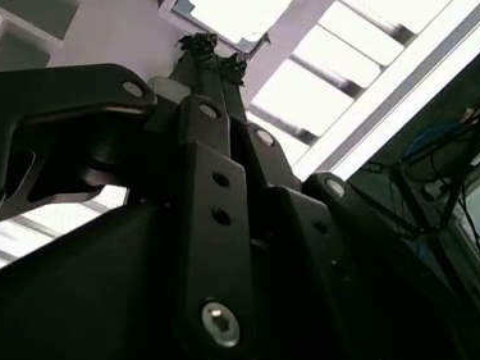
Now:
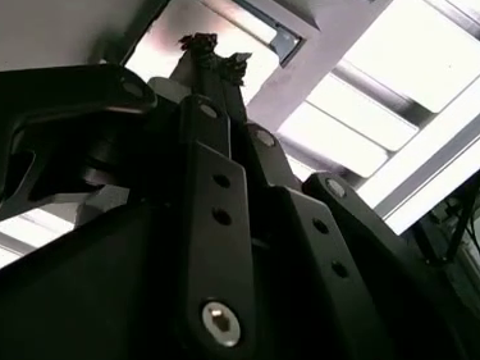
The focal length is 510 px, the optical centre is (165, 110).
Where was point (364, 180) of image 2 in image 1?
[362, 90]
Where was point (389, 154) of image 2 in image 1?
[382, 68]
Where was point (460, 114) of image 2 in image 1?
[435, 35]
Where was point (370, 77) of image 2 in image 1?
[367, 5]
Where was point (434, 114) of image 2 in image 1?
[415, 35]
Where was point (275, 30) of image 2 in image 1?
out of view
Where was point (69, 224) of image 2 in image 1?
hidden
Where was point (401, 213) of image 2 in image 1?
[391, 118]
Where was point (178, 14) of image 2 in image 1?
out of view
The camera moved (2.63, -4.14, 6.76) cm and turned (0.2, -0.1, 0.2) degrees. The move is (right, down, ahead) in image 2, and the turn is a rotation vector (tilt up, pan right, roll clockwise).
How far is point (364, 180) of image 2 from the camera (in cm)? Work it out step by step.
Same point in image 1: (362, 90)
Lens distortion: small
Corrected for the turn = (362, 90) rotated by (-0.2, 0.1, -0.2) degrees = (363, 91)
Shift in y = 91 - 180 = -89 px
Pixels from centre = 91 - 110 = -19 px
Depth = (focal length * move down - pixels from centre * move ahead) / shift = (510 * (-4.14) - (-19) * 6.76) / (-89) = (-2111.4 - (-128.44)) / (-89) = -1982.96 / (-89) = 22.3 cm
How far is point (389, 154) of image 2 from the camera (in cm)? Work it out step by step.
Same point in image 1: (382, 68)
Lens distortion: small
Corrected for the turn = (382, 68) rotated by (-0.2, 0.1, -0.2) degrees = (383, 69)
Shift in y = 69 - 154 = -85 px
Pixels from centre = 69 - 110 = -41 px
Depth = (focal length * move down - pixels from centre * move ahead) / shift = (510 * (-4.14) - (-41) * 6.76) / (-85) = (-2111.4 - (-277.16)) / (-85) = -1834.24 / (-85) = 21.6 cm
